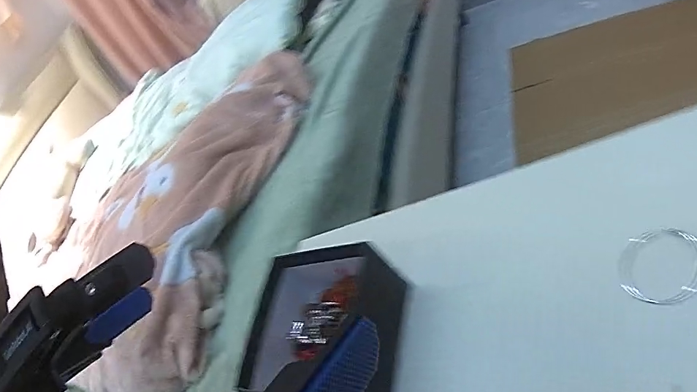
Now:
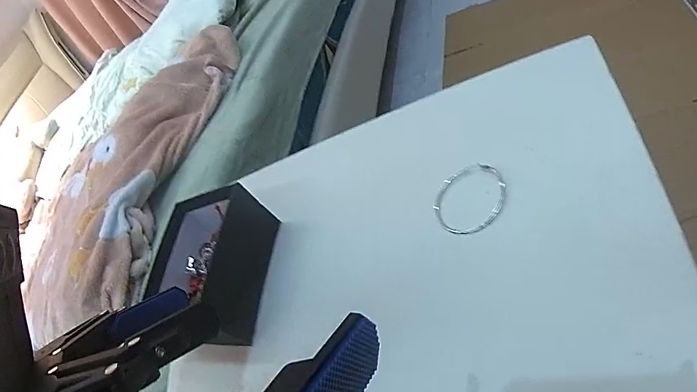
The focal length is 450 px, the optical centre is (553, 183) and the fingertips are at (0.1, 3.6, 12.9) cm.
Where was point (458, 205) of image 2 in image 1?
[651, 272]
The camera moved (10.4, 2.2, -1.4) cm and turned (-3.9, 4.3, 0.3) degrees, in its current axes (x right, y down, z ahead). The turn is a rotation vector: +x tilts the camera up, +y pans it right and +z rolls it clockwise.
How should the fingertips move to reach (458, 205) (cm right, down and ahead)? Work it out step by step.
Same point in image 1: (651, 272)
Lens distortion: small
Without the rotation = (651, 272) rotated by (3.9, -4.3, -0.3) degrees = (616, 239)
Shift in x = 616 - 458 = 158 px
Pixels from centre = 616 - 553 = 63 px
Depth = (focal length * move right - pixels from centre * move ahead) / shift = (450 * 10.4 - 63 * (-1.4)) / 158 = (4680 - (-88.2)) / 158 = 4768.2 / 158 = 30.2 cm
Right of the camera = (x - centre x) * depth / focal length = (458 - 553) * 30.2 / 450 = -6.4 cm
Down from the camera = (y - centre y) * depth / focal length = (205 - 183) * 30.2 / 450 = 1.5 cm
From the fingertips = (right, down, depth) - fingertips = (-6.4, 1.5, 30.2) - (0.1, 3.6, 12.9) = (-6.5, -2.1, 17.3) cm
If I closed now, would that point be between the fingertips? no
